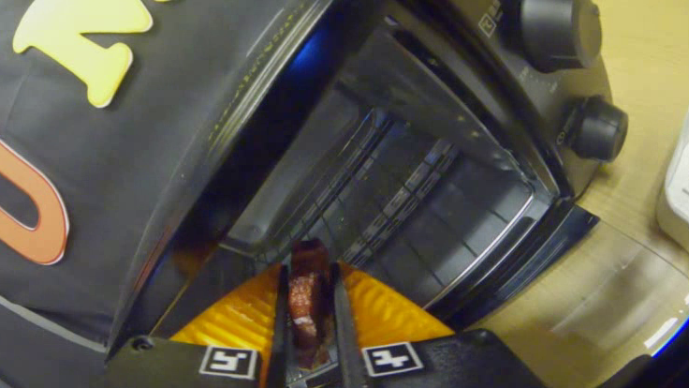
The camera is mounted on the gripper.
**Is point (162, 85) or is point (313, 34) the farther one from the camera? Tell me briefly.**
Point (162, 85), by depth.

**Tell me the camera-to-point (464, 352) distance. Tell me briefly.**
Its depth is about 61 millimetres.

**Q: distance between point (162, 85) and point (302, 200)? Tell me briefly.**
They're about 285 millimetres apart.

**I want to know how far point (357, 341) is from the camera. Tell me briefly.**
It's 75 millimetres away.

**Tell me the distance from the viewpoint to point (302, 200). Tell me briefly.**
413 millimetres, roughly.

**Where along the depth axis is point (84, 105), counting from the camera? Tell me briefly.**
324 millimetres, roughly.

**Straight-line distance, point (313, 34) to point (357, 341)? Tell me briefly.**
Looks like 89 millimetres.

